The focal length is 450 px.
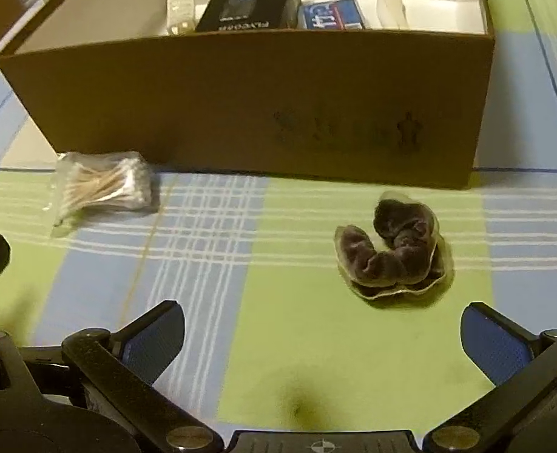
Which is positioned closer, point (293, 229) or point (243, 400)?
point (243, 400)

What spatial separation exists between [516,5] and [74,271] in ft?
1.561

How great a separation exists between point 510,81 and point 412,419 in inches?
10.79

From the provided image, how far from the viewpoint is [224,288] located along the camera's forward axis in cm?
27.3

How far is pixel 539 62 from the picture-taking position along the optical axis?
12.90 inches

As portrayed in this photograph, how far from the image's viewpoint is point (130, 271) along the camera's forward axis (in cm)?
29.4

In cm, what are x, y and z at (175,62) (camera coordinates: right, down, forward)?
(-6.0, -9.2, 24.1)

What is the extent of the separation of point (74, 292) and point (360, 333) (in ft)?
0.634

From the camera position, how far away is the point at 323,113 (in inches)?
9.82

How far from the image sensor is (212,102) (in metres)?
0.263

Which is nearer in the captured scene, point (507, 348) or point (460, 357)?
point (507, 348)

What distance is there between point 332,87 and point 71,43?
0.865 feet

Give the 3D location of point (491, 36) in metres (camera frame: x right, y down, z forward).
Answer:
(0.098, -0.088, 0.180)

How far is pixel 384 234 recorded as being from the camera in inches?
9.63

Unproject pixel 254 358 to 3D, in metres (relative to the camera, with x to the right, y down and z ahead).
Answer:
(-0.014, 0.073, 0.244)

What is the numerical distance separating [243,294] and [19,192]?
246 millimetres

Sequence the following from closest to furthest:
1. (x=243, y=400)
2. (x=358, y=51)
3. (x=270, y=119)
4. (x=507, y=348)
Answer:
(x=507, y=348)
(x=358, y=51)
(x=243, y=400)
(x=270, y=119)

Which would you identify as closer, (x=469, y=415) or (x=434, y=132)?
(x=469, y=415)

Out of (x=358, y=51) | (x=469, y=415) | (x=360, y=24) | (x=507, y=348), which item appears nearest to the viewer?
(x=469, y=415)

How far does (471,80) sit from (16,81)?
1.020 ft

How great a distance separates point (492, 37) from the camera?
7.08 inches

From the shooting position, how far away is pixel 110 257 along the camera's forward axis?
0.999ft

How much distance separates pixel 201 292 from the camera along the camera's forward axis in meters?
0.274
